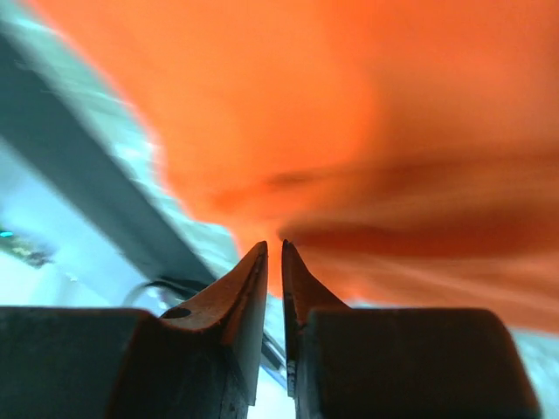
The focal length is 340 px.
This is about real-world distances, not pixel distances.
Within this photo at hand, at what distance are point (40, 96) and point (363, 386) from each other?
0.21 meters

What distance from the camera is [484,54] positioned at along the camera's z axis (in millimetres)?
73

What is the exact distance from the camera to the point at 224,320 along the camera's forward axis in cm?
7.8

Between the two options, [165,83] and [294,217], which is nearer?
[165,83]

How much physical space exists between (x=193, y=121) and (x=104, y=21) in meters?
0.04

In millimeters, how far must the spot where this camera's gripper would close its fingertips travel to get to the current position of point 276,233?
22

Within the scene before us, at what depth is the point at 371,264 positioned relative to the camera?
0.15 metres

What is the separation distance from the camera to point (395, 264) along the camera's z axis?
143 millimetres

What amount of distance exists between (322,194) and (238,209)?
55mm

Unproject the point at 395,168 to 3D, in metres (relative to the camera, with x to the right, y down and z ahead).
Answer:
(0.034, -0.012, 0.107)

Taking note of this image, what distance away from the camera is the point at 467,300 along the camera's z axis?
139 millimetres

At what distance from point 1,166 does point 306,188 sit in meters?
0.32

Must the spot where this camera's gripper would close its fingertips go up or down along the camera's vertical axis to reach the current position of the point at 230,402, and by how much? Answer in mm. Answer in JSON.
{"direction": "down", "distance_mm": 32}

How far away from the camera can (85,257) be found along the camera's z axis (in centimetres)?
46.7

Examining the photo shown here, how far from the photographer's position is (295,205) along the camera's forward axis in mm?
145

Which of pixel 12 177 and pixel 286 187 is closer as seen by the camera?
pixel 286 187

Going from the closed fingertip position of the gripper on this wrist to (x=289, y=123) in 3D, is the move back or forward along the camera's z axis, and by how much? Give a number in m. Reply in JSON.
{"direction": "back", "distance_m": 0.037}

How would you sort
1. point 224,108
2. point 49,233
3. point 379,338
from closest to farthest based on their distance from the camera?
point 379,338 < point 224,108 < point 49,233

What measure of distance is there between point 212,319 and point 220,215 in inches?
4.57

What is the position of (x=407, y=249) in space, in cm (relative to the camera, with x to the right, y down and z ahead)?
(4.7, 1.6, 13.2)

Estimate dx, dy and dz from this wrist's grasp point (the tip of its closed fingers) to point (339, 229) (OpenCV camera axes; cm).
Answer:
(2.7, -1.0, -0.6)

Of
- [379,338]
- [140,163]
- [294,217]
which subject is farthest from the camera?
[140,163]

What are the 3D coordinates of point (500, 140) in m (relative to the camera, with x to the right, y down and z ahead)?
(0.054, -0.017, 0.085)

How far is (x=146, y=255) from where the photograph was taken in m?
0.32

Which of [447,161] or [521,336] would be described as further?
[447,161]

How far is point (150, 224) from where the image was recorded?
0.25 meters

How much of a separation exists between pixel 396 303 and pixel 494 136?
10.5 centimetres
